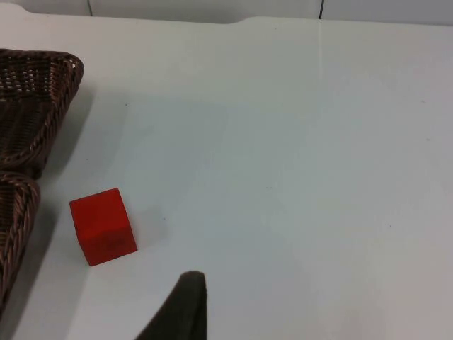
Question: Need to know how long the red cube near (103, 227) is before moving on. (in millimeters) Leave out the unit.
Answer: 67

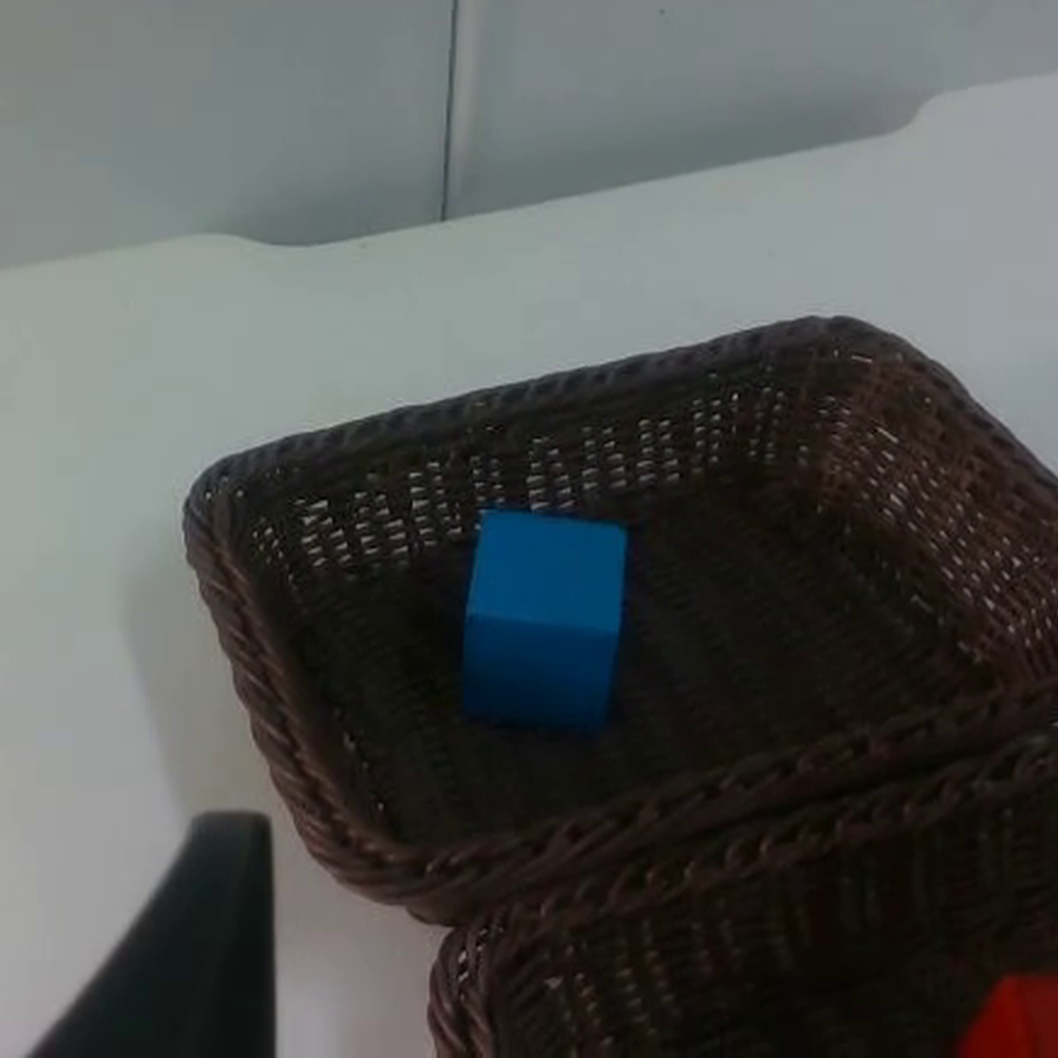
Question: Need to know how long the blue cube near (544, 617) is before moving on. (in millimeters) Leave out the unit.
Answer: 71

